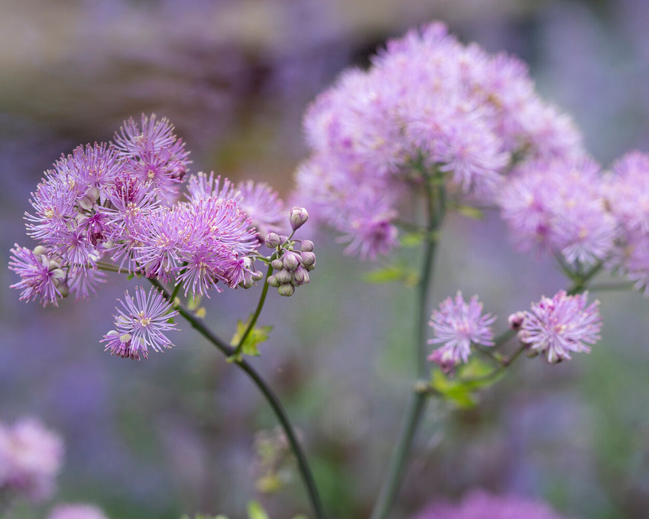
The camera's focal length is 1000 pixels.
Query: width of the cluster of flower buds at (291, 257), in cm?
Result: I'd put it at 1.1 centimetres.
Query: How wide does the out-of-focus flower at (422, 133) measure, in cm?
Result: I'd estimate 7.4 centimetres.
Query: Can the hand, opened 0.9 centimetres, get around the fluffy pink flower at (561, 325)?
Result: no
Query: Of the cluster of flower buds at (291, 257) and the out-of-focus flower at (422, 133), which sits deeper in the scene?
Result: The out-of-focus flower, I'd say.
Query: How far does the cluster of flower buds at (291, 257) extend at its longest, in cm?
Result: It comes to about 1.9 centimetres.
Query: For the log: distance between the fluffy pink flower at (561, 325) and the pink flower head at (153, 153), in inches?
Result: I'd say 4.0 inches.
